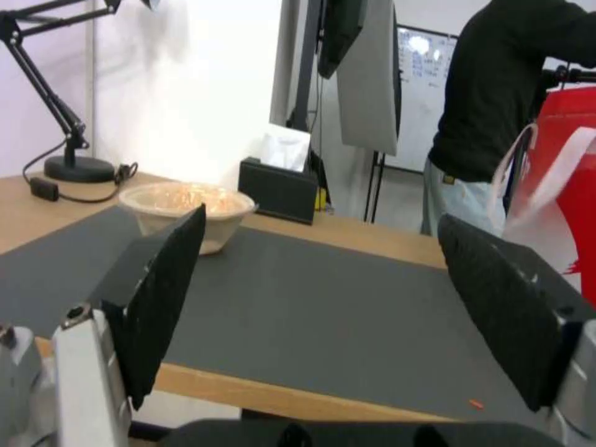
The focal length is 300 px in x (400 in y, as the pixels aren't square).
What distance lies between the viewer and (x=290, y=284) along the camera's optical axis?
465 mm

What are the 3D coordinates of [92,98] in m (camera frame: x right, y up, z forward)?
(-0.602, 0.284, 0.873)

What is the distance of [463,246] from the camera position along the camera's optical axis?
4.33 inches

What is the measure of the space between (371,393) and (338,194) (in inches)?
114.79

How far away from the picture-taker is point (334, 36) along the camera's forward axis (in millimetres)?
927

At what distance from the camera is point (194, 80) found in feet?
2.81

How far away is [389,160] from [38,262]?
9.120 ft

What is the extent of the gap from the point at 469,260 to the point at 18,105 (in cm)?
115.1

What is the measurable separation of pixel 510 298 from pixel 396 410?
23.4 cm

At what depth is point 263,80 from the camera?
2.795 feet

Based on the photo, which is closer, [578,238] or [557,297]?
[557,297]

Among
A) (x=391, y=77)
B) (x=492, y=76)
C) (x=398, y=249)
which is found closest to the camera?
(x=398, y=249)

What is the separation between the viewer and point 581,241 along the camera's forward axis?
1.249 ft

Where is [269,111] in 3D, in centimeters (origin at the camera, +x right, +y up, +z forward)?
(-8.1, 25.1, 86.9)

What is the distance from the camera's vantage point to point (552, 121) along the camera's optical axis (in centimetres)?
41.1

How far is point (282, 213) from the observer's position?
2.491 feet

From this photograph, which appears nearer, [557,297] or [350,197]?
[557,297]

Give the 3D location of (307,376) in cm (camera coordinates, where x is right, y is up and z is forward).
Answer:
(0.9, -11.3, 30.5)

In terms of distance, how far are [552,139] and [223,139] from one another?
2.451ft

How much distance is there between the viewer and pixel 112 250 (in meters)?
0.45

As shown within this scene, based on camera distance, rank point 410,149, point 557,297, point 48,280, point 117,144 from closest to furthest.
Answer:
point 557,297 < point 48,280 < point 117,144 < point 410,149

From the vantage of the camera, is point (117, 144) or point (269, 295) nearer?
point (269, 295)

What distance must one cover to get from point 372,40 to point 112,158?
1.39 m
